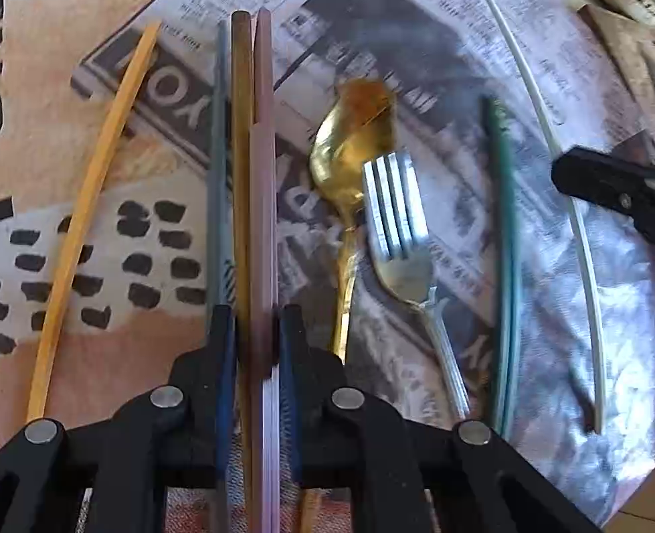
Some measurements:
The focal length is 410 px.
[INFO] lens-to-grey chopstick seen at x=219, y=187 distance: 13.8 centimeters.
[INFO] estimated depth of the green chopstick seen at x=507, y=267: 17.5 centimeters.
[INFO] deeper of the gold spoon seen at x=350, y=160 and the yellow chopstick seen at x=85, y=220: The gold spoon.
[INFO] camera depth of the brown chopstick seen at x=239, y=160: 13.1 centimeters.
